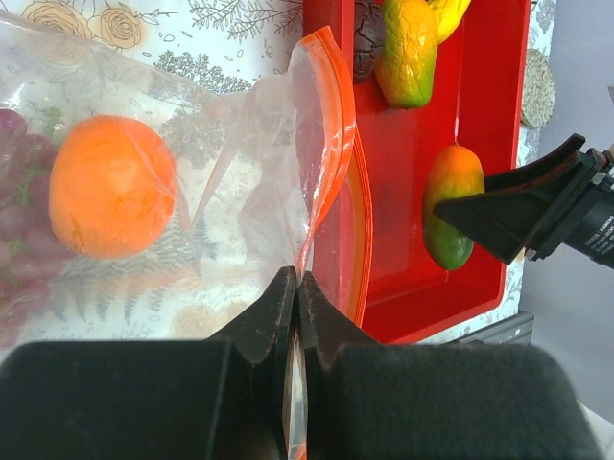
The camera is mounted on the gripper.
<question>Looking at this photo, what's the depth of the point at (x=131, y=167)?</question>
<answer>22.1 centimeters.</answer>
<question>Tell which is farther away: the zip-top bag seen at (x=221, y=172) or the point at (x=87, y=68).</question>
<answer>The zip-top bag seen at (x=221, y=172).</answer>
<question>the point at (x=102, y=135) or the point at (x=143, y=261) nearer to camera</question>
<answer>The point at (x=102, y=135).</answer>
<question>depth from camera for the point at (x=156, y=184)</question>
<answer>23.4 centimeters.</answer>
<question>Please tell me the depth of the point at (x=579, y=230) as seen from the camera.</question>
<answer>29.9 centimeters.</answer>
